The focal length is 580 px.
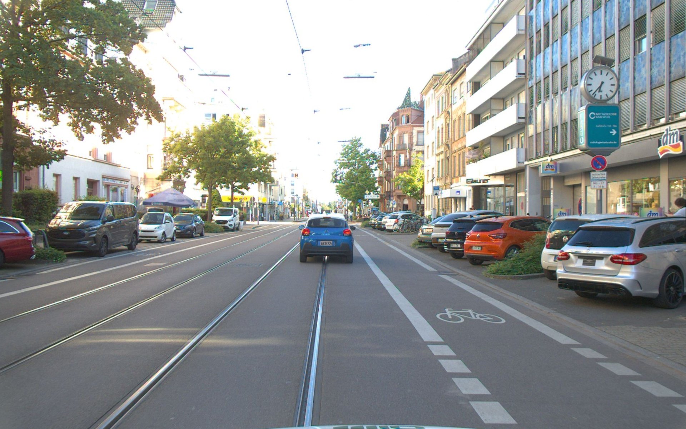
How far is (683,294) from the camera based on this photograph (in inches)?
424

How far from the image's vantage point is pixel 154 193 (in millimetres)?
53421

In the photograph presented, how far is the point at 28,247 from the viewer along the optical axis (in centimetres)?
1633

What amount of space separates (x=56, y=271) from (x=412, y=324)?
12375 millimetres

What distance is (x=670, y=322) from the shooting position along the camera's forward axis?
8298 millimetres

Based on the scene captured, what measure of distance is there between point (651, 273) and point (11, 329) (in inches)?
375

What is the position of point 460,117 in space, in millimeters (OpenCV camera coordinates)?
(11068, -8810, 57222)

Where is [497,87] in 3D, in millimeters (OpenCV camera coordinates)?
(10736, -8464, 41552)

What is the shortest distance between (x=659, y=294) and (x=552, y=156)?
2433 cm

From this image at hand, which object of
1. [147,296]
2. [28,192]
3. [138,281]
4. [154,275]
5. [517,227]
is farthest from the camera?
[28,192]

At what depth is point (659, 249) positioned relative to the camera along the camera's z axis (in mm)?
9480

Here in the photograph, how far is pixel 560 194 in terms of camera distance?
32770 mm

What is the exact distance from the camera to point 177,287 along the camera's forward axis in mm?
12250

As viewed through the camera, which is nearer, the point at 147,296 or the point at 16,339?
the point at 16,339

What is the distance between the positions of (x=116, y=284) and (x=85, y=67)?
6.56 metres

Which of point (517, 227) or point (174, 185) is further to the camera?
point (174, 185)

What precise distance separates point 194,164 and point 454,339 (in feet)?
128

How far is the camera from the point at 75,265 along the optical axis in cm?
1781

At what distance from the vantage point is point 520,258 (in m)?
14.9

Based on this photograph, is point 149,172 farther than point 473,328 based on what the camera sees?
Yes

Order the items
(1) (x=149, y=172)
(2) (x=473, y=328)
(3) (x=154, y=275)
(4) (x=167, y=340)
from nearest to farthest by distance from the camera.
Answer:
(4) (x=167, y=340) → (2) (x=473, y=328) → (3) (x=154, y=275) → (1) (x=149, y=172)

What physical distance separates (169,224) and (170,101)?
25.9 meters

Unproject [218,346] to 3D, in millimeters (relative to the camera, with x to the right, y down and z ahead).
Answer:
(-1519, 1508, 6748)
